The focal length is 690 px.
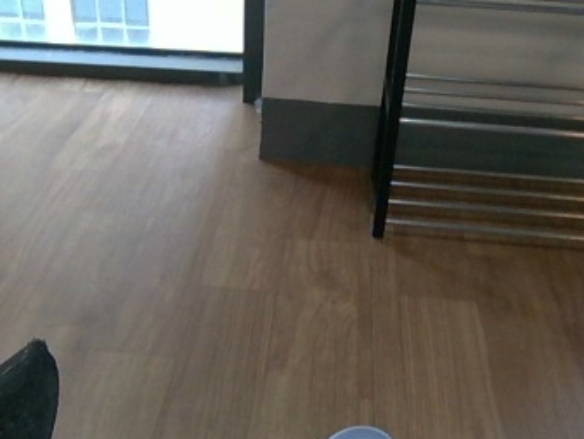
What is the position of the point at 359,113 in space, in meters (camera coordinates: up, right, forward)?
(0.179, 0.114, 1.181)

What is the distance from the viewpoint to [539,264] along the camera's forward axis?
95.9 centimetres

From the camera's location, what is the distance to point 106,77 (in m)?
1.56

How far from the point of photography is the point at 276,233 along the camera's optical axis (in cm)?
101.5

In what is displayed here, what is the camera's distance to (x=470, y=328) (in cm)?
84.5

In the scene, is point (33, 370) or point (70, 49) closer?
point (33, 370)

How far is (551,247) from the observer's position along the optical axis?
1.00 metres

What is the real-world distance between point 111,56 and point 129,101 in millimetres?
232

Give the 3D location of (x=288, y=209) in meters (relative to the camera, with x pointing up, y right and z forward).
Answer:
(0.016, -0.006, 1.077)

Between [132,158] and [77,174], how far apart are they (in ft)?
0.33

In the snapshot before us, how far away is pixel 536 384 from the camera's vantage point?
771 mm

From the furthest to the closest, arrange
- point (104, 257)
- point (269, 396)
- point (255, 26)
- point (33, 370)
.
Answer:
point (255, 26), point (104, 257), point (269, 396), point (33, 370)

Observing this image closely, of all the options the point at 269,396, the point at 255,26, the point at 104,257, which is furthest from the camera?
the point at 255,26

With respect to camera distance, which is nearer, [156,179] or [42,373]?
[42,373]

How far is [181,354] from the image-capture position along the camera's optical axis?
2.606ft

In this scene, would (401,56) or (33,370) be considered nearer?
(33,370)

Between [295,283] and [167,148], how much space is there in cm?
46.9

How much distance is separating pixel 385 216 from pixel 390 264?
86 mm

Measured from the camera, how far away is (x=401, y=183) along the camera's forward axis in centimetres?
113.4

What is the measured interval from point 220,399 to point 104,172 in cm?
56.2

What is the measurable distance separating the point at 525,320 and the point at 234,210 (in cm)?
45.1

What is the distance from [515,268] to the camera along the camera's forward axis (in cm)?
95.4

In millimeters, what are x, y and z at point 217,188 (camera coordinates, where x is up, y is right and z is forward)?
(51, -123, 1134)
